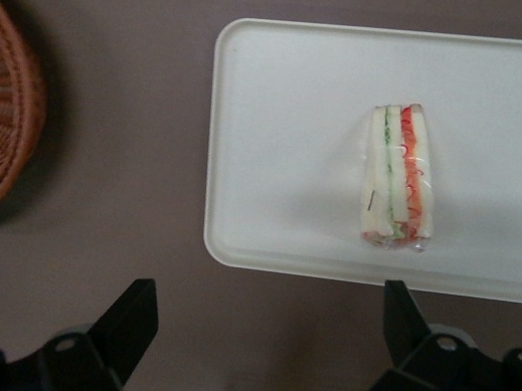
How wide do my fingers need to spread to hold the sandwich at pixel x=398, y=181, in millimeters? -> about 64 millimeters
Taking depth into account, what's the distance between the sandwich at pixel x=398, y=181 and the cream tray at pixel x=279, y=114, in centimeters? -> about 14.0 centimeters
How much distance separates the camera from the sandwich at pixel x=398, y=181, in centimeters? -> about 36.3 centimeters
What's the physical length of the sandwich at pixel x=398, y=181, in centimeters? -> about 14.1 centimeters
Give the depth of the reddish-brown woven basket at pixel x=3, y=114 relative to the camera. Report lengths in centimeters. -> about 42.3 centimeters
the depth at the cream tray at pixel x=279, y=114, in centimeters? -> about 40.8 centimeters
